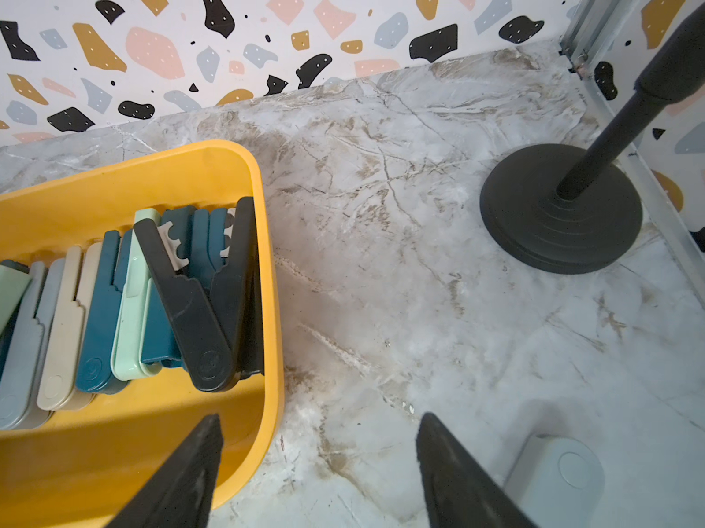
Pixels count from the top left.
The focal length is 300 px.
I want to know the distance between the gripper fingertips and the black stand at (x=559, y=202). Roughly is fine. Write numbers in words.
two hundred fifty-eight millimetres
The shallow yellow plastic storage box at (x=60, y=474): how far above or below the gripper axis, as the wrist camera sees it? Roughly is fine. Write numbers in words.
one hundred sixty millimetres down
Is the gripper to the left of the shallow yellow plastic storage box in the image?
no
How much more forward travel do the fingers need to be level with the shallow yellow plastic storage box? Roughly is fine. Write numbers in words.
seventy-seven millimetres
